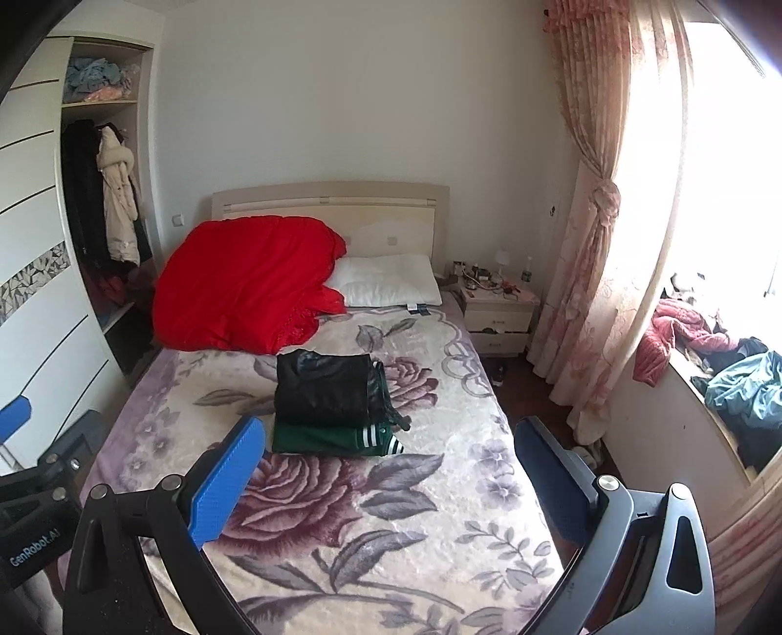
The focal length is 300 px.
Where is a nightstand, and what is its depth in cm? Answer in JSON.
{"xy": [498, 320], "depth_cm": 201.4}
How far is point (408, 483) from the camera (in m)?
0.837
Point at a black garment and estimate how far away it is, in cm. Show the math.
Position in the image: (327, 391)
Edge pixels: (277, 386), (388, 390)
Size in pixels = sqrt((388 - 277)^2 + (390 - 386)^2) = 111 px
Real size: about 35.5 cm
Depth = focal length * real size / size in pixels = 300 * 35.5 / 111 = 95.9 cm
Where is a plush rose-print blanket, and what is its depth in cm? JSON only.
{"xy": [433, 539], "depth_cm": 67.6}
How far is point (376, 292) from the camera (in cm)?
171.6
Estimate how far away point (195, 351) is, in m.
1.254
